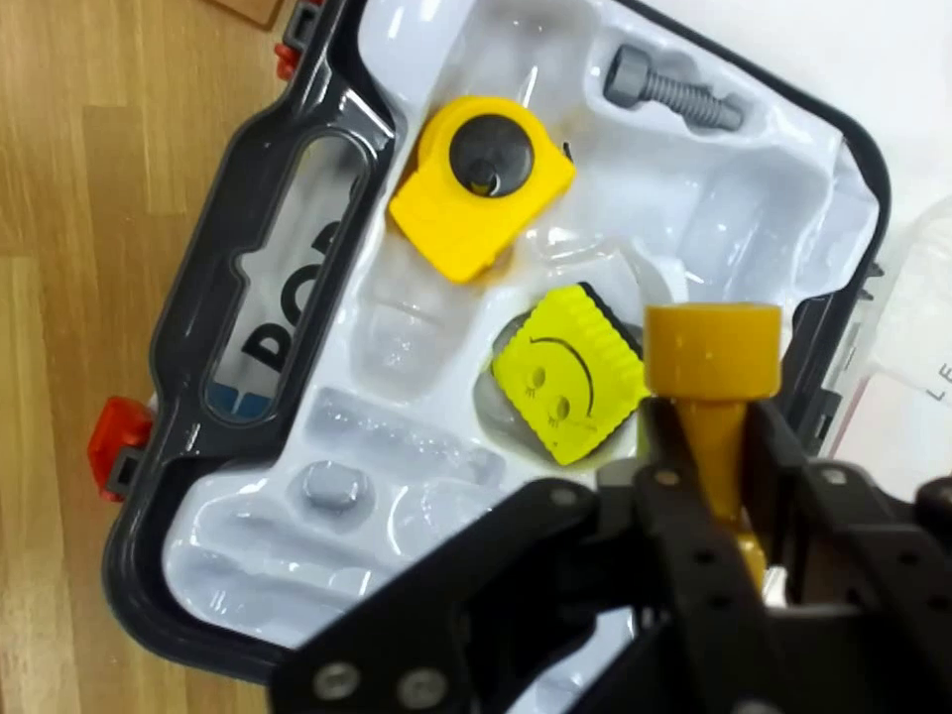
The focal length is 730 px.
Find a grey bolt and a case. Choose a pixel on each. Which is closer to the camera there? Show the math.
Grey bolt: pixel (673, 88), depth ≈ 27.3 cm
Case: pixel (182, 327), depth ≈ 24.7 cm
Comparison: 24.7 < 27.3
Closer: case
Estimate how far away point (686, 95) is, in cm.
27.5
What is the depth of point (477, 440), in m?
0.270
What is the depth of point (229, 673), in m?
0.266
